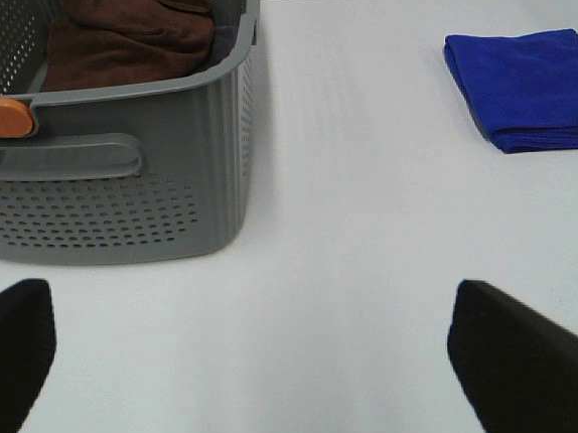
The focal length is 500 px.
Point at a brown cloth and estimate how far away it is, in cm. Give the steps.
Position in the image: (126, 29)
Edge pixels: (49, 30), (213, 16)
Apparent span = √((213 − 49)² + (30 − 16)²) = 165 px
Real span ≈ 17.9 cm
Depth = focal length × real span / apparent span = 500 × 17.9 / 165 = 54.2 cm
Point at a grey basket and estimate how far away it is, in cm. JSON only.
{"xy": [106, 175], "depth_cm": 30.2}
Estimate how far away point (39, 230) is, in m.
0.36
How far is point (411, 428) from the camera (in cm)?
31.9
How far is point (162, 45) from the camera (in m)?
0.51
